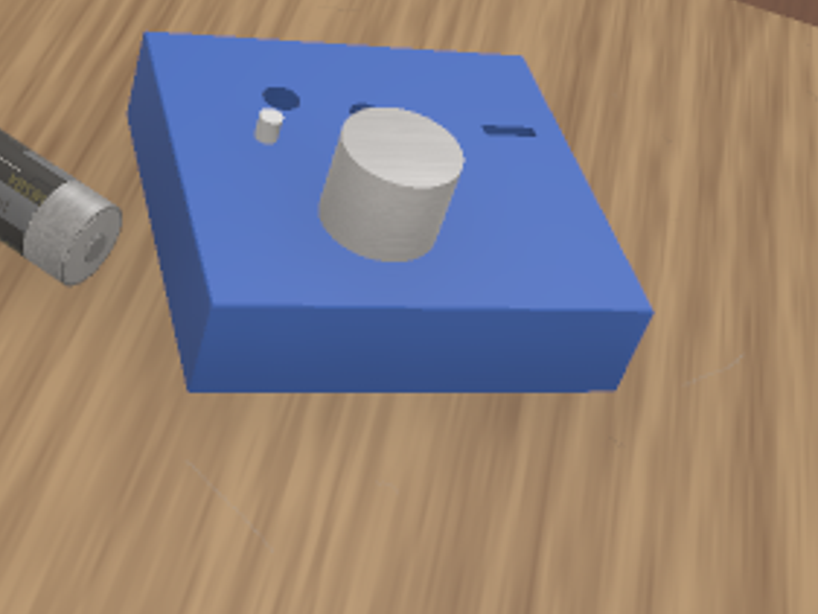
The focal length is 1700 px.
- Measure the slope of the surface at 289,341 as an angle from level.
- 90°
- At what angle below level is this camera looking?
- 40°
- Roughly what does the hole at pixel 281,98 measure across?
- 0.012 m
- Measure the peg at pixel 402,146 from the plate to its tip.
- 0.027 m
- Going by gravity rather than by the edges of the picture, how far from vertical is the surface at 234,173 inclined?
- 90°
